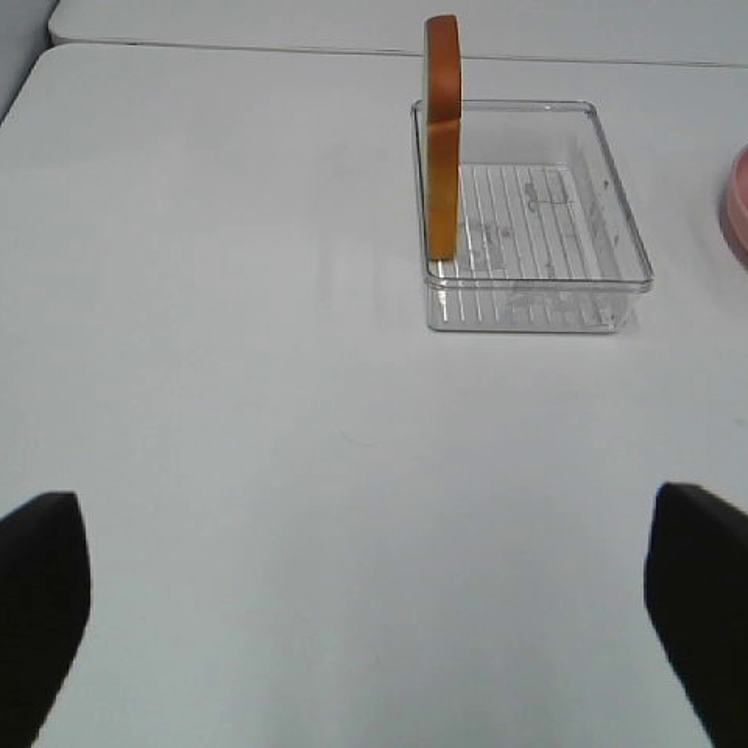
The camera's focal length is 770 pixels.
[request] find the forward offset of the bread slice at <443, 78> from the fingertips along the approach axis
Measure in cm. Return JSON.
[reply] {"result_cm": 36.5}
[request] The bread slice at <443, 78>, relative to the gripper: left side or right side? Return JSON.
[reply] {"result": "right"}
